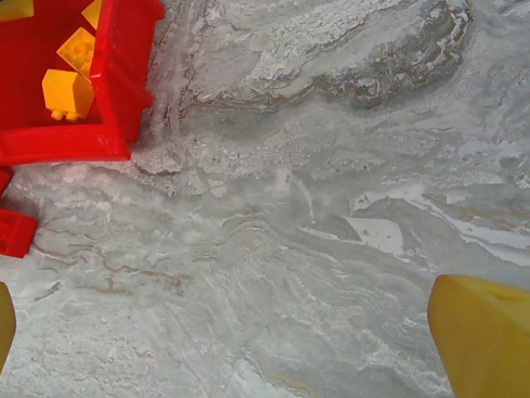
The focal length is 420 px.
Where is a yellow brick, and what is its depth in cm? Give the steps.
Pixel: (69, 94)
Edge pixels: (65, 117), (69, 71)
Apparent size = sqrt((69 - 65)^2 + (117 - 71)^2) = 46 px
Physical size: about 3.9 cm
Depth = focal length * physical size / apparent size = 420 * 3.9 / 46 = 35.6 cm
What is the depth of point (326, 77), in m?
0.31
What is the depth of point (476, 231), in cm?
24.2
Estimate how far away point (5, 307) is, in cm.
9.2
